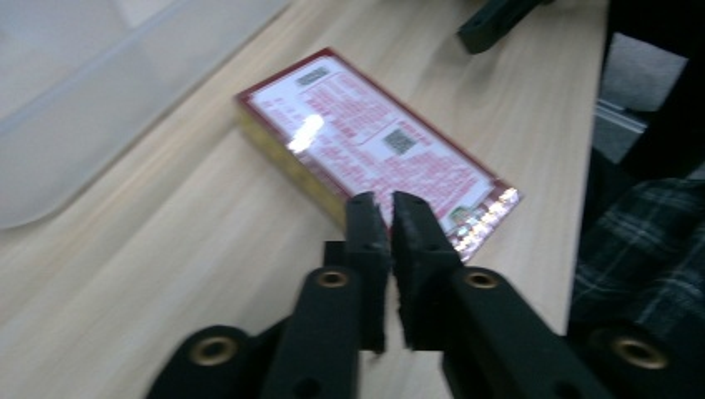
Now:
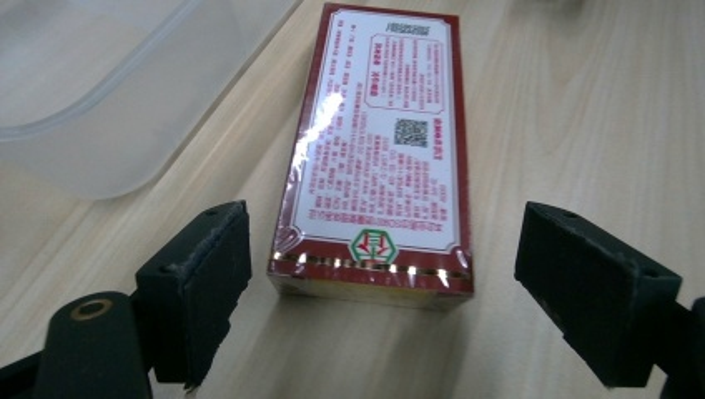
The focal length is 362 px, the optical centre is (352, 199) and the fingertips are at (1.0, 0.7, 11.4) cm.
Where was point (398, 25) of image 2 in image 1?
[303, 78]
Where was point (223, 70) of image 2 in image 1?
[142, 115]
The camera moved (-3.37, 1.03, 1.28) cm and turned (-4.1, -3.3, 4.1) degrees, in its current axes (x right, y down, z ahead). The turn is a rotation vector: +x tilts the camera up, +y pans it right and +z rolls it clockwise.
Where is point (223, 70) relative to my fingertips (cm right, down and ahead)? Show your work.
Same point in image 1: (142, 115)
Lens distortion: small
With the camera's turn undone = (142, 115) rotated by (4.1, 3.3, -4.1) degrees = (159, 105)
Parallax in x = 159 - 223 = -64 px
Pixels from centre = 159 - 352 = -193 px
Depth = (focal length * move right - pixels from centre * move ahead) / parallax = (362 * (-3.37) - (-193) * 1.28) / (-64) = (-1219.94 - (-247.04)) / (-64) = -972.9 / (-64) = 15.2 cm
Right of the camera = (x - centre x) * depth / focal length = (223 - 352) * 15.2 / 362 = -5.4 cm
Down from the camera = (y - centre y) * depth / focal length = (70 - 199) * 15.2 / 362 = -5.4 cm
From the fingertips = (right, down, depth) - fingertips = (-5.4, -5.4, 15.2) - (1.0, 0.7, 11.4) = (-6.4, -6.1, 3.8) cm
Would closing now pinch that exact spot? no
